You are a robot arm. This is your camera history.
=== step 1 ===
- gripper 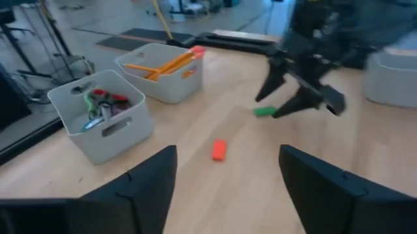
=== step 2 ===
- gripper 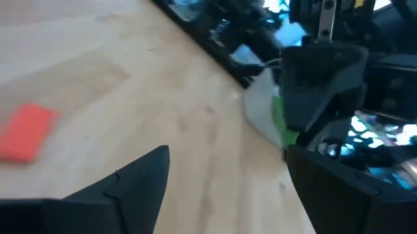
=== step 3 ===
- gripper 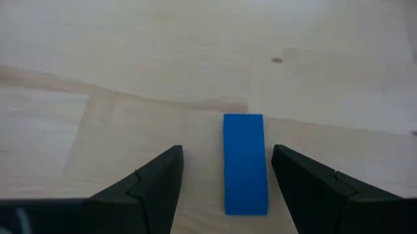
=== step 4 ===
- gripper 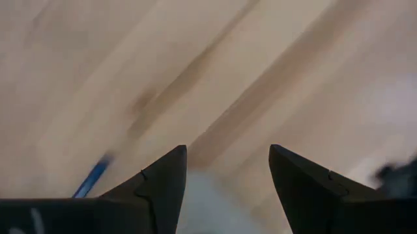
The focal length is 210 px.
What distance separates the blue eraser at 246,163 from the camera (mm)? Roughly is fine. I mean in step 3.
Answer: I'd estimate 101 mm.
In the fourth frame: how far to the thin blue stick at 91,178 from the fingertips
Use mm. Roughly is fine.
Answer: It's 127 mm.
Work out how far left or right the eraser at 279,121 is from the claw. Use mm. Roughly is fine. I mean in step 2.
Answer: For the eraser at 279,121: 38 mm right.
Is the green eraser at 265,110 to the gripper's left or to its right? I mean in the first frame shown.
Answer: Pretty sure it's right.
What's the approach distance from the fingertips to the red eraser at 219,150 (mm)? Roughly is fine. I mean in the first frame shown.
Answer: About 230 mm along the axis.
